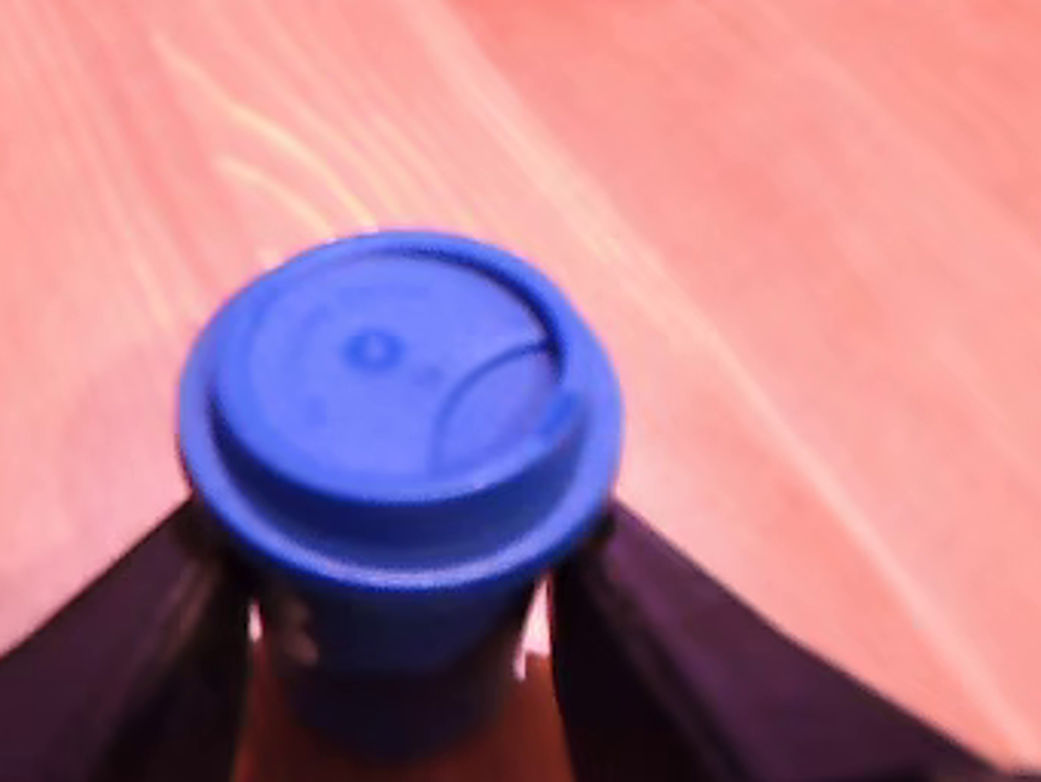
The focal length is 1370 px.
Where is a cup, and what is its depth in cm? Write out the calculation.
Position in the image: (398, 410)
Opposite edges: (244, 558), (617, 390)
Apparent size = √((617 - 244)² + (558 - 390)²) = 409 px
True size ≈ 3.2 cm
Depth = focal length × true size / apparent size = 1370 × 3.2 / 409 = 10.7 cm
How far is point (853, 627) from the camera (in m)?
0.142
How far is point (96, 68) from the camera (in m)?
0.207
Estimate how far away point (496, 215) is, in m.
0.186
